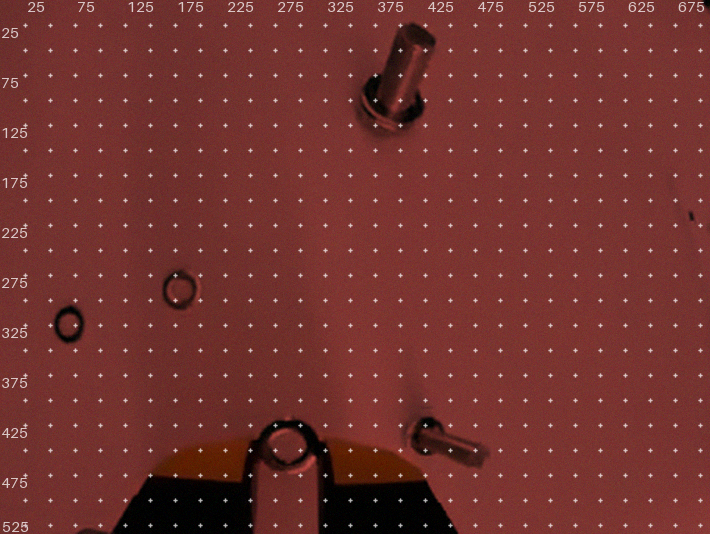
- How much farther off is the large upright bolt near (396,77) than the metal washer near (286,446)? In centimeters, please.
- 7 cm.
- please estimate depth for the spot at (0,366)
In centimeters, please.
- 15 cm.
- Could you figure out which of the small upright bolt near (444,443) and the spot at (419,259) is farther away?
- The spot at (419,259).
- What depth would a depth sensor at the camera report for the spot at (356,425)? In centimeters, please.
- 18 cm.
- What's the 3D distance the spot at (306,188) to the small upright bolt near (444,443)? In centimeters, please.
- 14 cm.
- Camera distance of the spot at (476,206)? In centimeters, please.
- 22 cm.
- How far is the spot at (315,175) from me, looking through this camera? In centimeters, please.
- 21 cm.
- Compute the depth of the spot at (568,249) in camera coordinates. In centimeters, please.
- 23 cm.
